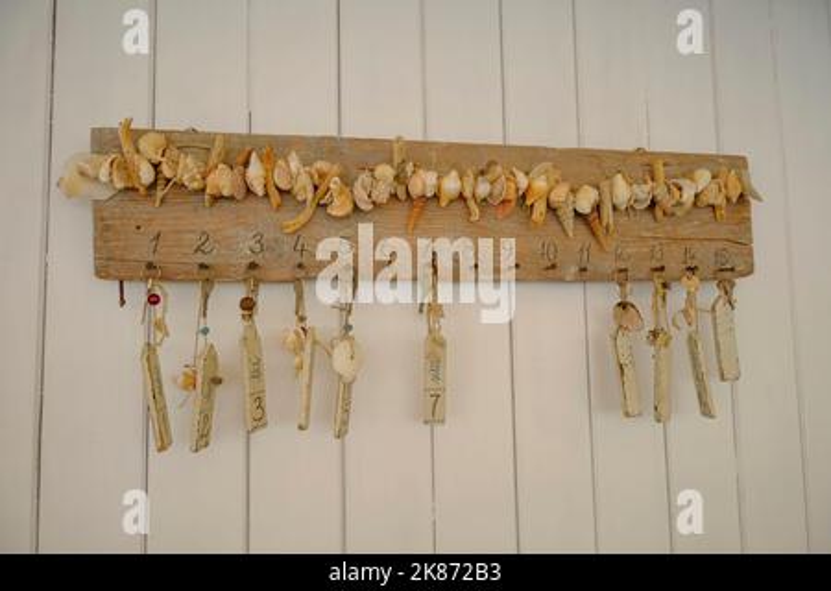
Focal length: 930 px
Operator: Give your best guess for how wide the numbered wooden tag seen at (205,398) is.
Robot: 18 mm
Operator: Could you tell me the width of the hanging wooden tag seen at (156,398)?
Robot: 15 mm
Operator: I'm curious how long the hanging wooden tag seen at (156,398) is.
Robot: 94 mm
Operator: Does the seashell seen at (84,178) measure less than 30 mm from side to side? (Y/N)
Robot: N
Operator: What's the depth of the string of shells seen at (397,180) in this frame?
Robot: 870 mm
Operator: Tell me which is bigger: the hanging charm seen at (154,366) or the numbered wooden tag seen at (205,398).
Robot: the hanging charm
